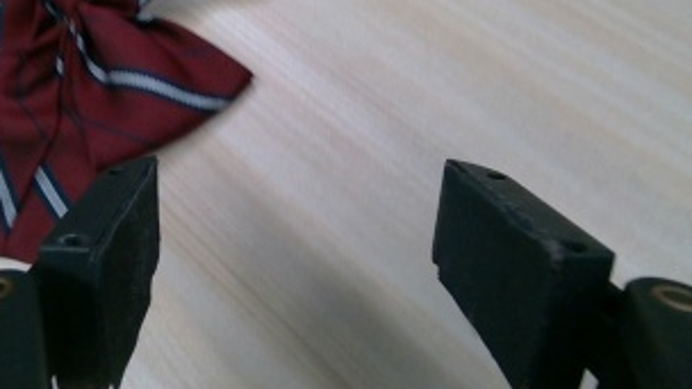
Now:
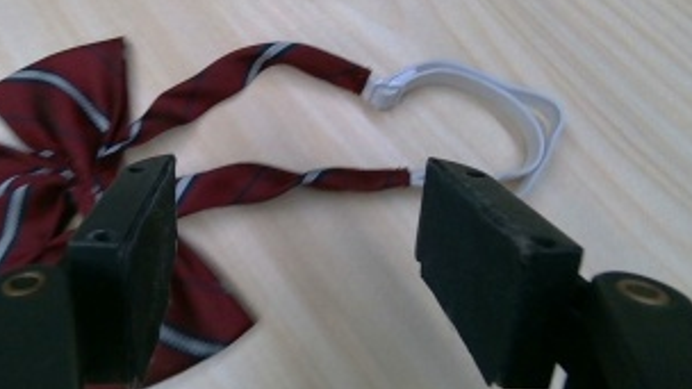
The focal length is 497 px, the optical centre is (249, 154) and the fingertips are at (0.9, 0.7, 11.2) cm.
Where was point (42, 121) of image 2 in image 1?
out of view
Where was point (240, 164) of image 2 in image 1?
out of view
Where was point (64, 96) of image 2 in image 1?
out of view
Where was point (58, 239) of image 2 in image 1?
[40, 44]
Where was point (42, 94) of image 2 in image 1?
out of view
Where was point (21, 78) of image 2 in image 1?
out of view
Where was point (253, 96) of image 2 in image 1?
out of view
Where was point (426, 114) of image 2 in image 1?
out of view
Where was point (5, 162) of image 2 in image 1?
out of view
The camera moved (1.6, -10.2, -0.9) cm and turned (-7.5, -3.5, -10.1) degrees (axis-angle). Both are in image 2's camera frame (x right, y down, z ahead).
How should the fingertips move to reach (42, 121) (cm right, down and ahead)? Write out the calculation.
Same point in image 1: out of view, so can't triangulate
Estimated depth: about 18.8 cm
Right of the camera = (x - centre x) * depth / focal length = (42 - 249) * 18.8 / 497 = -7.8 cm
Down from the camera = (y - centre y) * depth / focal length = (121 - 154) * 18.8 / 497 = -1.2 cm
Offset = (right, down, depth) - fingertips = (-7.8, -1.2, 18.8) - (0.9, 0.7, 11.2) = (-8.7, -1.9, 7.6) cm
Is that point where the fingertips would close? no
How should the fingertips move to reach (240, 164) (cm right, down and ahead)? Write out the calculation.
Same point in image 1: out of view, so can't triangulate
Estimated depth: about 17.3 cm
Right of the camera = (x - centre x) * depth / focal length = (240 - 249) * 17.3 / 497 = -0.3 cm
Down from the camera = (y - centre y) * depth / focal length = (164 - 154) * 17.3 / 497 = 0.3 cm
Offset = (right, down, depth) - fingertips = (-0.3, 0.3, 17.3) - (0.9, 0.7, 11.2) = (-1.2, -0.4, 6.1) cm
Is that point where the fingertips would close? no
